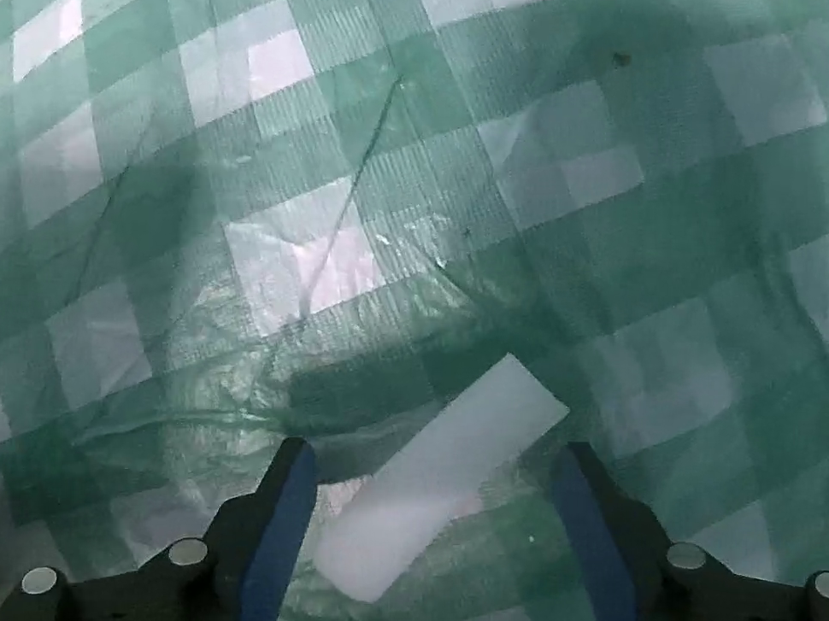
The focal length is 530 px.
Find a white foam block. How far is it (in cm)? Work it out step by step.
Location: (445, 485)
Edge pixels: (402, 447), (466, 516)
Apparent size = √((466 - 402)² + (516 - 447)²) = 94 px
Physical size ≈ 2.1 cm
Distance = focal length · physical size / apparent size = 530 · 2.1 / 94 = 11.8 cm
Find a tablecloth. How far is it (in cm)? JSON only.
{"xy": [709, 194], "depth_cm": 11.7}
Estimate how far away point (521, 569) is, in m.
0.122
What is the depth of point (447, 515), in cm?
11.2
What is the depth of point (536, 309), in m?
0.121
